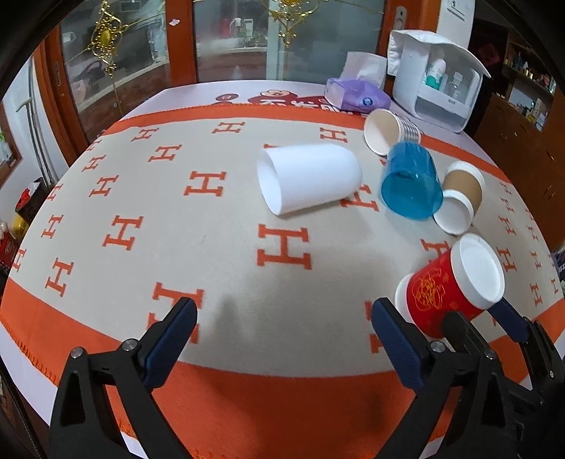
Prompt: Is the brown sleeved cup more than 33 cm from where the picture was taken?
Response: no

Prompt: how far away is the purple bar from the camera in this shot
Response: This photo doesn't show any purple bar.

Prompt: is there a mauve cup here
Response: no

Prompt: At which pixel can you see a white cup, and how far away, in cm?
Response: [311, 182], 18.1 cm

